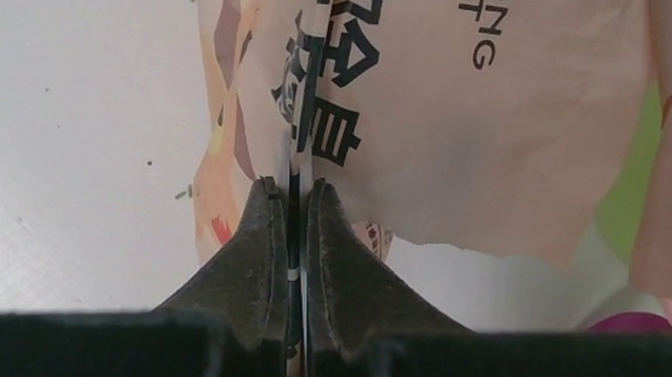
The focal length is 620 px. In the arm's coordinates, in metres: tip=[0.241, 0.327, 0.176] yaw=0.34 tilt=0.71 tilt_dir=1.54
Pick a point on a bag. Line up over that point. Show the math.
Bag: pixel (472, 75)
Where the gripper would land: (200, 79)
Error right in the picture ≈ 0.039 m
Error up in the picture ≈ 0.029 m
Picture right, in the arm's axes = (cos(yaw), sin(yaw)) = (cos(0.34), sin(0.34)) = (0.943, 0.333)
Picture up, in the arm's axes = (-sin(yaw), cos(yaw)) = (-0.333, 0.943)
Move = error right · picture right + error up · picture up = 0.039 · (0.943, 0.333) + 0.029 · (-0.333, 0.943) = (0.027, 0.040) m
New position = tip + move = (0.241, 0.327) + (0.027, 0.040) = (0.268, 0.367) m
Distance to move = √(0.027² + 0.040²) = 0.048 m
Lined up already (within 0.02 m)? 0.048 ≥ 0.02, so no
